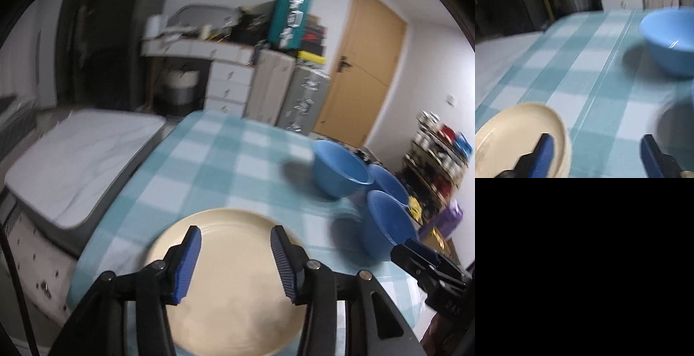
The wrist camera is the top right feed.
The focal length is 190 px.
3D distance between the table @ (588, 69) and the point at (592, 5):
145 centimetres
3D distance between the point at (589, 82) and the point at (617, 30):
22 centimetres
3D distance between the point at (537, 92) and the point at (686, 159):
31 centimetres
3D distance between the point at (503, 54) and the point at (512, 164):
66 centimetres
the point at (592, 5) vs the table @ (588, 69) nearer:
the table @ (588, 69)
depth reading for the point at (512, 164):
27 centimetres
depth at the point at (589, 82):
38 centimetres
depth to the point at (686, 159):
21 centimetres
